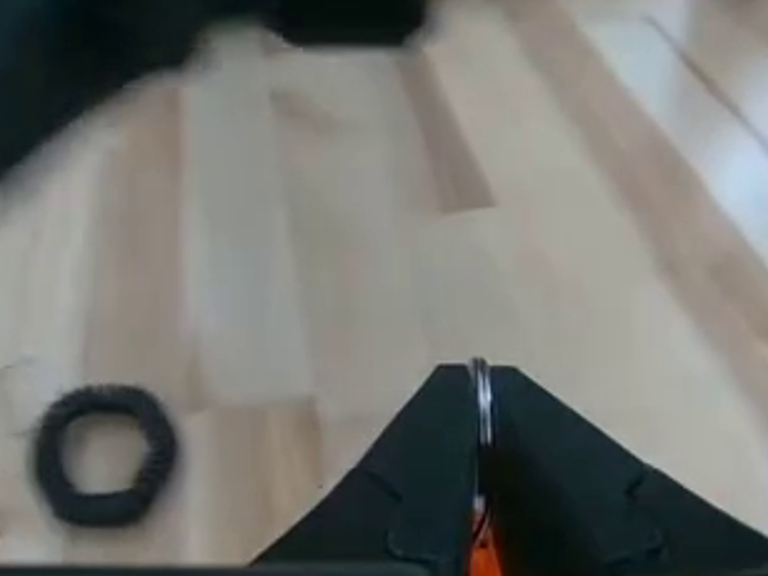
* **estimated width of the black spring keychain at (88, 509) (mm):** 45
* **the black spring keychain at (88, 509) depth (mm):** 238
